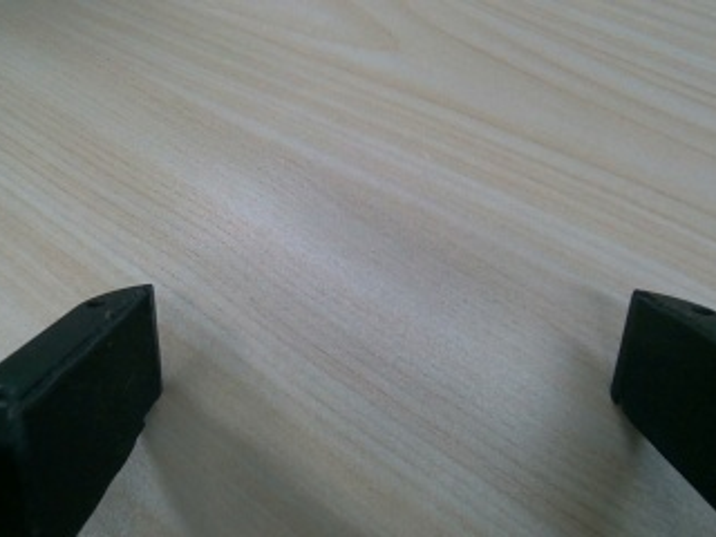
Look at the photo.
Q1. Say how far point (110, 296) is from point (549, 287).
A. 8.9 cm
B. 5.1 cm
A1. A

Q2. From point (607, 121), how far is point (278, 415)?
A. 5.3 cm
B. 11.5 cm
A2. B

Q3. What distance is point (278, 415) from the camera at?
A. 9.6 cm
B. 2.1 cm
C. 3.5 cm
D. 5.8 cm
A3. A

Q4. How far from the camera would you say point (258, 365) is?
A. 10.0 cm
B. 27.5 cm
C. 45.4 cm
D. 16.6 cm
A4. A

